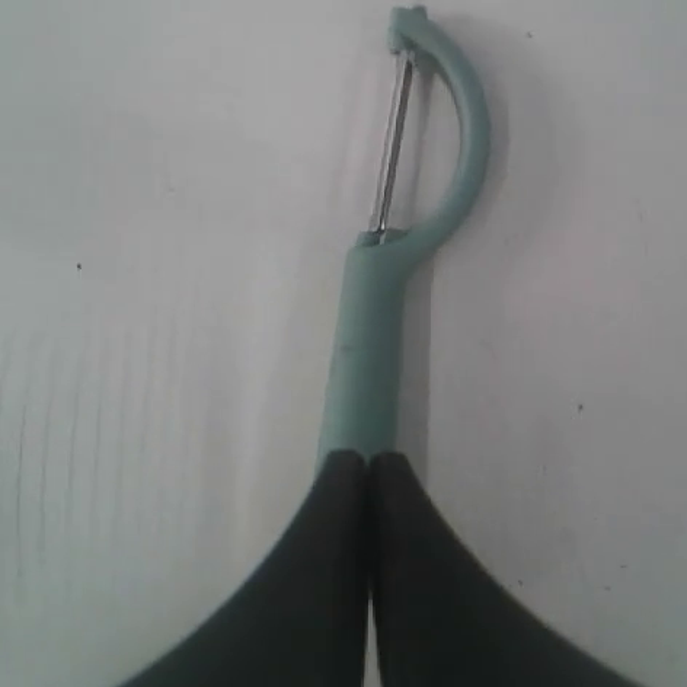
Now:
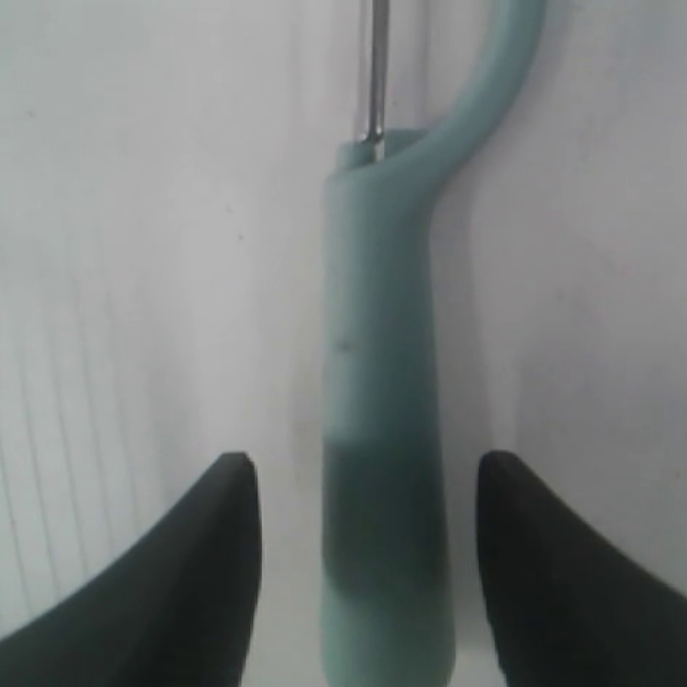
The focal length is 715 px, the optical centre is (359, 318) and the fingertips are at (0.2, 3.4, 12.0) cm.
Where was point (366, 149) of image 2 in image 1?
[375, 236]
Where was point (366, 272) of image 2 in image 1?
[366, 308]
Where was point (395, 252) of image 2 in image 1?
[385, 298]
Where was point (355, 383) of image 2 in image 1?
[349, 372]
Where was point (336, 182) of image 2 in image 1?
[355, 252]
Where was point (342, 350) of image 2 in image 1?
[347, 350]
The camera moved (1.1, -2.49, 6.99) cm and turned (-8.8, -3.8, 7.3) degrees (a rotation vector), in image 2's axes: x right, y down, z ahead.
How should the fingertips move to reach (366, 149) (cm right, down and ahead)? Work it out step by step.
Match in image 1: (375, 236)
Lens distortion: small
Without the rotation = (375, 236) rotated by (8.8, 3.8, -7.3) degrees = (406, 117)
Shift in x = 406 - 366 = 40 px
Pixels from centre = 406 - 359 = 47 px
Depth = (focal length * move right - pixels from centre * move ahead) / shift = (715 * 1.1 - 47 * 6.99) / 40 = (786.5 - 328.53) / 40 = 457.97 / 40 = 11.4 cm
Right of the camera = (x - centre x) * depth / focal length = (366 - 359) * 11.4 / 715 = 0.1 cm
Down from the camera = (y - centre y) * depth / focal length = (149 - 318) * 11.4 / 715 = -2.7 cm
From the fingertips = (right, down, depth) - fingertips = (0.1, -2.7, 11.4) - (0.2, 3.4, 12.0) = (-0.1, -6.1, -0.6) cm
Between the fingers? no
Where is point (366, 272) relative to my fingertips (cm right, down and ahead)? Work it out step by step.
Match in image 1: (366, 308)
Lens distortion: small
Without the rotation = (366, 308) rotated by (8.8, 3.8, -7.3) degrees = (405, 193)
Shift in y = 193 - 272 = -79 px
Pixels from centre = 193 - 318 = -125 px
Depth = (focal length * move down - pixels from centre * move ahead) / shift = (715 * (-2.49) - (-125) * 6.99) / (-79) = (-1780.35 - (-873.75)) / (-79) = -906.6 / (-79) = 11.5 cm
Right of the camera = (x - centre x) * depth / focal length = (366 - 359) * 11.5 / 715 = 0.1 cm
Down from the camera = (y - centre y) * depth / focal length = (272 - 318) * 11.5 / 715 = -0.7 cm
From the fingertips = (right, down, depth) - fingertips = (0.1, -0.7, 11.5) - (0.2, 3.4, 12.0) = (-0.1, -4.1, -0.5) cm
Between the fingers? no
